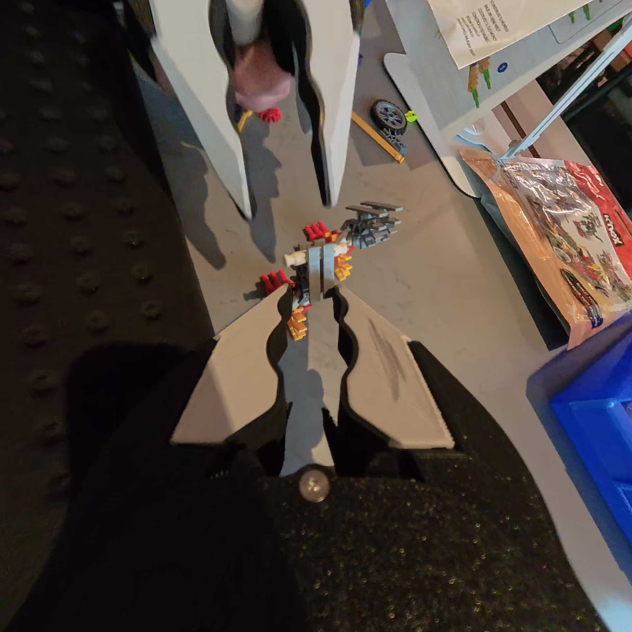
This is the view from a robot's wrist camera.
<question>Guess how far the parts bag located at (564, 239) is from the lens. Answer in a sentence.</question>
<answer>The parts bag located at (564, 239) sits about 0.336m away.</answer>
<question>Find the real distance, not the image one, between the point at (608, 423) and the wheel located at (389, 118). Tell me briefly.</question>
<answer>Somewhere around 0.342m.</answer>
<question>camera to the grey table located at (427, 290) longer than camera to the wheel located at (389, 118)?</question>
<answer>No.</answer>
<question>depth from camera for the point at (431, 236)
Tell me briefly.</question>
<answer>Approximately 0.264m.</answer>
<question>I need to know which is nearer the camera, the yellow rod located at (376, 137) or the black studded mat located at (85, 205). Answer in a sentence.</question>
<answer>It looks like the black studded mat is nearer.</answer>
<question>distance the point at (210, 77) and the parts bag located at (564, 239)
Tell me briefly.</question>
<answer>Somewhere around 0.427m.</answer>
